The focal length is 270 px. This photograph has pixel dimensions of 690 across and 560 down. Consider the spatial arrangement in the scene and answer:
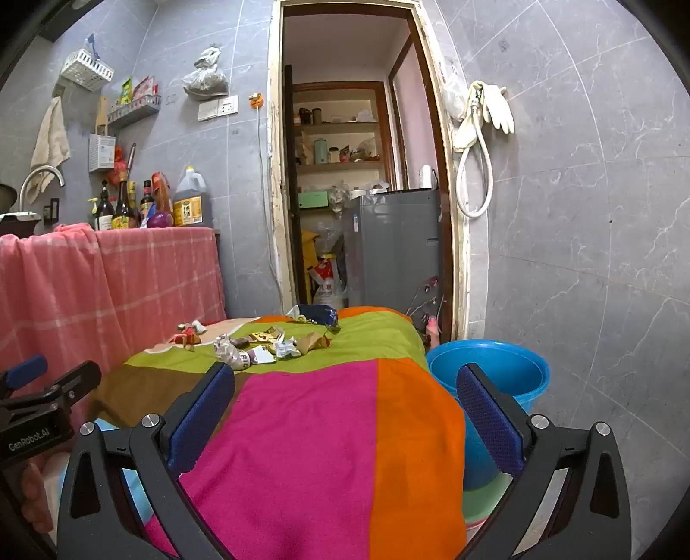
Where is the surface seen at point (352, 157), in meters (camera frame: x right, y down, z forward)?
(0.086, -1.114, 2.066)

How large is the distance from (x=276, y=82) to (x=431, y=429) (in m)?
1.16

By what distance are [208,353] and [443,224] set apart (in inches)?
40.65

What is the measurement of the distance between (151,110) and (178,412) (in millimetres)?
1245

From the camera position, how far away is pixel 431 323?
1.25m

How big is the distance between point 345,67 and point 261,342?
98.04 inches

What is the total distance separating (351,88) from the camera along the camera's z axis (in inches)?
72.93

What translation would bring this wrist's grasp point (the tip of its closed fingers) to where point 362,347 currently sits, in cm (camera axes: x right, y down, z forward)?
(2.8, 5.0, 24.4)

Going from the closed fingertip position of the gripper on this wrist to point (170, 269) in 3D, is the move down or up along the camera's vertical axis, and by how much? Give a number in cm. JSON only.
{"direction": "up", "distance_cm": 8.0}

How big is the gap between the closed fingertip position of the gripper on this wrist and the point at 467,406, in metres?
0.06

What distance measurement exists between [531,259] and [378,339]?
0.68m

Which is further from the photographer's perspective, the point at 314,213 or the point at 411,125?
the point at 314,213

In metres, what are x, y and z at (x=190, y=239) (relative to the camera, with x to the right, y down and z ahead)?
(-0.419, -0.134, 0.639)

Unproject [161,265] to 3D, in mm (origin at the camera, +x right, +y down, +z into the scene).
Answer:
(-399, -50, 487)

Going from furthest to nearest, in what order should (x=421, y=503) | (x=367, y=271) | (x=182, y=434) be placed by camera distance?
(x=367, y=271), (x=421, y=503), (x=182, y=434)

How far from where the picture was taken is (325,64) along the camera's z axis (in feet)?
5.67

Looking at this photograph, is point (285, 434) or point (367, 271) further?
point (367, 271)

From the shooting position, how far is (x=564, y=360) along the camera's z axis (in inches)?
22.33

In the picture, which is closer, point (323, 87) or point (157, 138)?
point (157, 138)

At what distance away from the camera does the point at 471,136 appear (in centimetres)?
76.3

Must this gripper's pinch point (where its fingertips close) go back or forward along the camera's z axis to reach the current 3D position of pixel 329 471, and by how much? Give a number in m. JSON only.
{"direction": "forward", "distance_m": 0.053}

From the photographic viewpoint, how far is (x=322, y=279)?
185.8cm

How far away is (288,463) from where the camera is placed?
18.5 cm

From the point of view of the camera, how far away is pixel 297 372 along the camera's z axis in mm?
337

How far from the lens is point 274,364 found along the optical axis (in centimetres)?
36.7

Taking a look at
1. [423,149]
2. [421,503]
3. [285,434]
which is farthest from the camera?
[423,149]

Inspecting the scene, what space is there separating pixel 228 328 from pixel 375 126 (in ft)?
7.14
